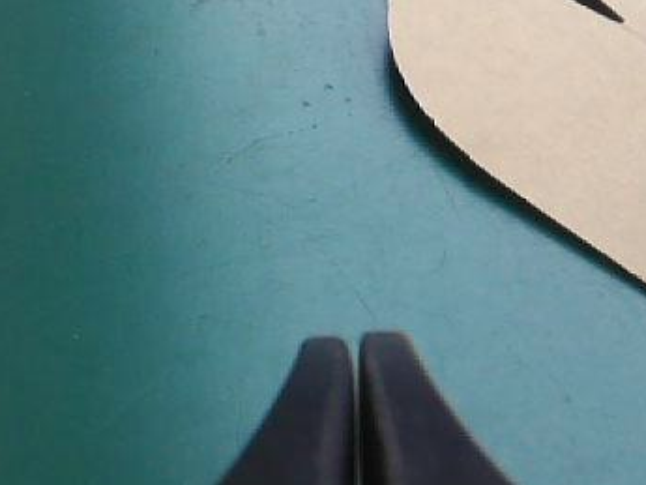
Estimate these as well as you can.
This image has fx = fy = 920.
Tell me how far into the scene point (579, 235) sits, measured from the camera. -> 33cm
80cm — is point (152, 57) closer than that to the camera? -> yes
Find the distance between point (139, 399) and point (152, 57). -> 16cm
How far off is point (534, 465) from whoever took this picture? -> 28cm
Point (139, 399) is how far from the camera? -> 29cm
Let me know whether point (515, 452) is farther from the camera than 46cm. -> no
